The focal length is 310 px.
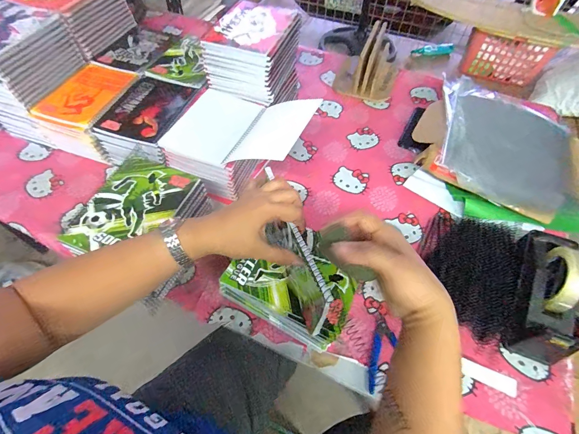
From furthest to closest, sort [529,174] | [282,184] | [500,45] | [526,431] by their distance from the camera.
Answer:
1. [500,45]
2. [529,174]
3. [526,431]
4. [282,184]

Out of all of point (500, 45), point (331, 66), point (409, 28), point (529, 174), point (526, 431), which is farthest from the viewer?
point (409, 28)

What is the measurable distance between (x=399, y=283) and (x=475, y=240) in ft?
1.365

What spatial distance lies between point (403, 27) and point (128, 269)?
1.850 metres

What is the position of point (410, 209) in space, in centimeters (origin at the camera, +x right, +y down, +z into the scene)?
(26.5, -1.7, 68.2)

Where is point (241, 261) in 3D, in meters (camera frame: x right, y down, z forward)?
(-0.078, 0.072, 0.505)

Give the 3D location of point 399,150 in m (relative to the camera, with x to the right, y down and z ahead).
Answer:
(0.277, -0.166, 0.785)

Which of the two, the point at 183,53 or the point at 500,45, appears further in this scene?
the point at 500,45

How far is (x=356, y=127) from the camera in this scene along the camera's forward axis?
82.4cm

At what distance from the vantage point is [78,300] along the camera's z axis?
1.102 ft

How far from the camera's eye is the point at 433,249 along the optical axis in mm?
623

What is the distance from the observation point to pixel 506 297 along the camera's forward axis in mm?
524

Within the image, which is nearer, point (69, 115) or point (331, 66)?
point (69, 115)

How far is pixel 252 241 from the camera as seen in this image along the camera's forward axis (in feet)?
1.173

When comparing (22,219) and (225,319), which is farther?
(22,219)

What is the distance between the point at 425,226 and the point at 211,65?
581mm

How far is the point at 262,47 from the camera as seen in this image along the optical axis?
24.75 inches

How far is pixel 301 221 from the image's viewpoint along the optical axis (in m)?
0.369

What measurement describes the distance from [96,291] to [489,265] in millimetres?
624

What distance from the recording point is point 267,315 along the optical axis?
19.97 inches

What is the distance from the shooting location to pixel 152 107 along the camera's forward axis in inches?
27.30

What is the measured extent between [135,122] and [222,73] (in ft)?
0.707

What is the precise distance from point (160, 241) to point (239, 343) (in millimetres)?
328
